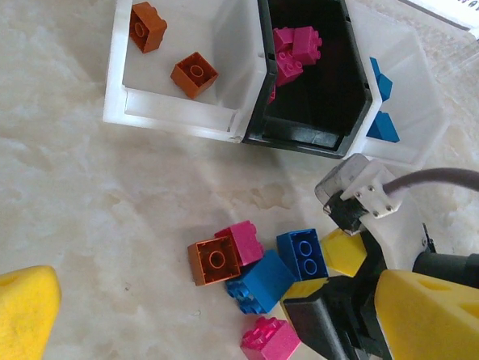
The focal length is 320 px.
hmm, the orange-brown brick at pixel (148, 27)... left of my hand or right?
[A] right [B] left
[B]
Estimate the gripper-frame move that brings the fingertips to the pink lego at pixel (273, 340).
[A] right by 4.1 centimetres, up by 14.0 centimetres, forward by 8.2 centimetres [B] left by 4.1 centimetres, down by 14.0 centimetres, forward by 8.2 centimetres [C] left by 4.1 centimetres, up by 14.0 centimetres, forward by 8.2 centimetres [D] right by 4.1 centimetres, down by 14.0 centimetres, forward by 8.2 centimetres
[D]
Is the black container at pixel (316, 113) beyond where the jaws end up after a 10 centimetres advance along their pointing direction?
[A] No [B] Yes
[B]
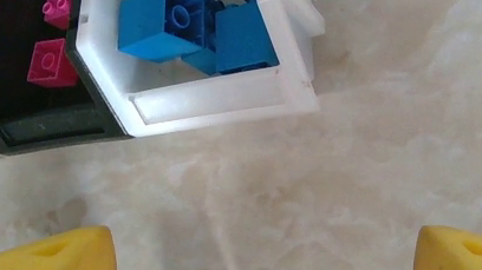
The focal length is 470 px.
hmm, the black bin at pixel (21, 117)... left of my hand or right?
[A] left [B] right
[A]
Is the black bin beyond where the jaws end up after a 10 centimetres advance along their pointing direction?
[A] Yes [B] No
[A]
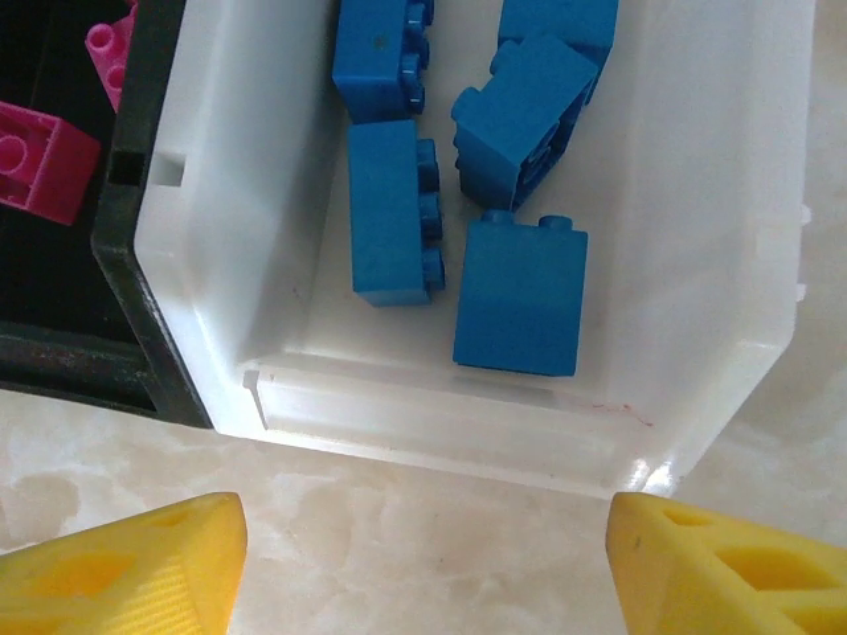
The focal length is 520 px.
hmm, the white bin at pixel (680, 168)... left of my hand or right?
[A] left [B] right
[B]
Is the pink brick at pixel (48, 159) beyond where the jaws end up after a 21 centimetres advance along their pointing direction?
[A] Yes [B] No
[B]
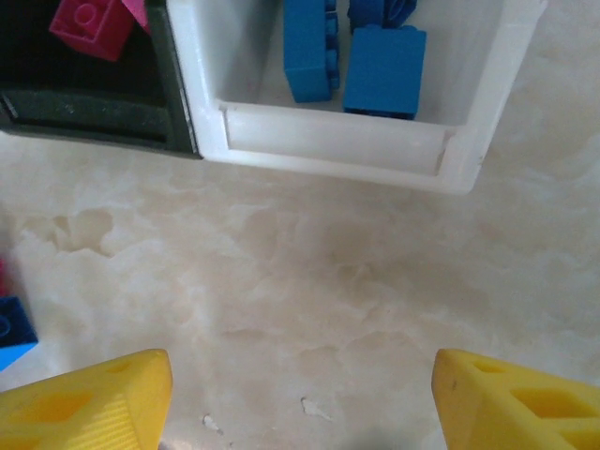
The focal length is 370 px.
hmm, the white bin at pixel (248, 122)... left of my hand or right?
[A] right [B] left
[B]
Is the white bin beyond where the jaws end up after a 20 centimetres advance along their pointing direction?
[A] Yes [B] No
[B]
